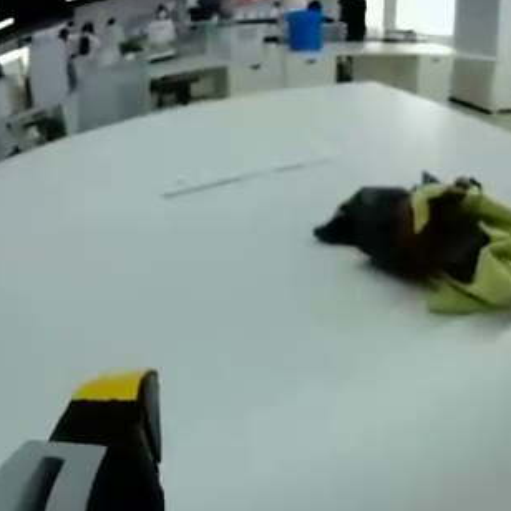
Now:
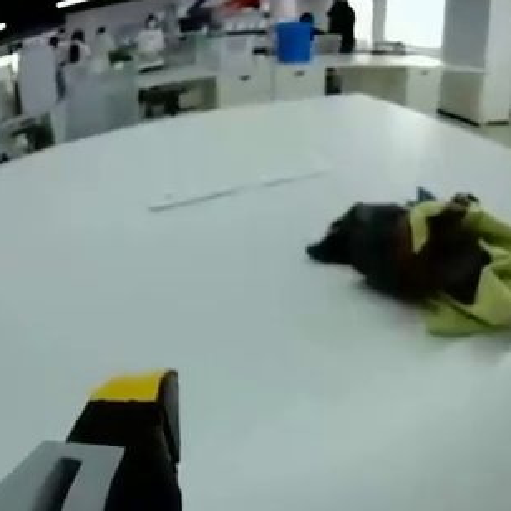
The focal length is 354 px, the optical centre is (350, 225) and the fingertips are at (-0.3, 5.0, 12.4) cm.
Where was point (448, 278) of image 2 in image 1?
[448, 259]
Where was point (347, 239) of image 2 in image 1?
[353, 222]
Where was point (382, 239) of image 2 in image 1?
[385, 221]
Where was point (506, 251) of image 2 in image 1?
[505, 233]
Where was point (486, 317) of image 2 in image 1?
[485, 296]
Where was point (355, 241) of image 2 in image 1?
[361, 224]
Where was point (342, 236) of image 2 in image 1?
[348, 219]
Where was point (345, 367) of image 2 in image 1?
[348, 343]
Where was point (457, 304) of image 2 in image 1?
[456, 283]
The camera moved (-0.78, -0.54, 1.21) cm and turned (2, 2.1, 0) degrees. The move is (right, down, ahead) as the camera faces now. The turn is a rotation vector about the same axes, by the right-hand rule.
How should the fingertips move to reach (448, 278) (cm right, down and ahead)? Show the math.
Match in image 1: (448, 259)
Lens distortion: small
With the camera's turn undone = (448, 259) rotated by (-2, -2.1, 0) degrees = (435, 271)
Disparity in x = 435 - 448 = -13 px
Pixels from centre = 435 - 350 = 85 px
Depth = (focal length * move right - pixels from centre * move ahead) / disparity = (354 * (-0.78) - 85 * 1.21) / (-13) = (-276.12 - 102.85) / (-13) = -378.97 / (-13) = 29.2 cm
Right of the camera: about 8.4 cm
Down from the camera: about 4.6 cm
Offset = (right, down, depth) - fingertips = (8.4, 4.6, 29.2) - (-0.3, 5.0, 12.4) = (8.7, -0.4, 16.8) cm
Would the fingertips close on that exact spot? no
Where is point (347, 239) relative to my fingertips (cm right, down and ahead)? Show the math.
Match in image 1: (353, 222)
Lens distortion: small
With the camera's turn undone = (353, 222) rotated by (-2, -2.1, 0) degrees = (340, 234)
Disparity in x = 340 - 347 = -7 px, too small to triangulate
Estimated depth: about 36.0 cm
Right of the camera = (x - centre x) * depth / focal length = (347 - 350) * 36.0 / 354 = -0.3 cm
Down from the camera = (y - centre y) * depth / focal length = (239 - 225) * 36.0 / 354 = 1.4 cm
Offset = (right, down, depth) - fingertips = (-0.3, 1.4, 36.0) - (-0.3, 5.0, 12.4) = (0.0, -3.6, 23.6) cm
Would the fingertips close on that exact spot? no
